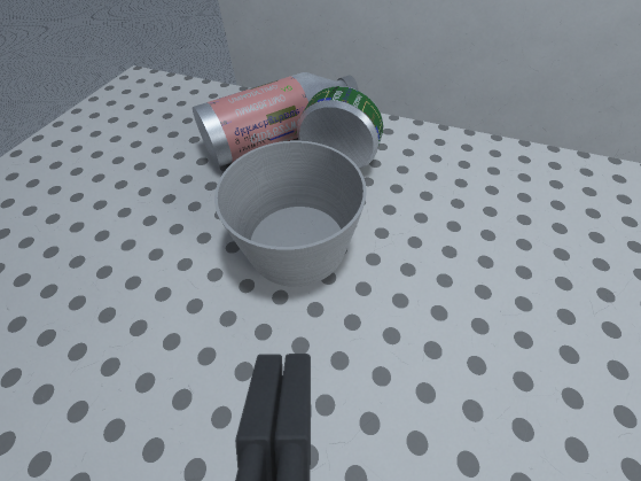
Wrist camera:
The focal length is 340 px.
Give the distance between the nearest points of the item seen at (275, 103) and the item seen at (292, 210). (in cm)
about 7 cm
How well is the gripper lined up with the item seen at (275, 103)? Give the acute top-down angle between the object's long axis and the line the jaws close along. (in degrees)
about 30°
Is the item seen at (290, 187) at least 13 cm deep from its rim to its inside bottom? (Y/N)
N
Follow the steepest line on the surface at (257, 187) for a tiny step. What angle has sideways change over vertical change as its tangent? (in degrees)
about 10°
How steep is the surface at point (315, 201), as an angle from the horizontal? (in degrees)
about 79°
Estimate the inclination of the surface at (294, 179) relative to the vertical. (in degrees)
about 10°
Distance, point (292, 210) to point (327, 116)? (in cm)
about 10 cm
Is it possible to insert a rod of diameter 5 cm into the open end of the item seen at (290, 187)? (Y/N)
Y
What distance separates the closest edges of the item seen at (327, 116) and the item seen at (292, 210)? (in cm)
about 4 cm
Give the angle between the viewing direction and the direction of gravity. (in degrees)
about 36°
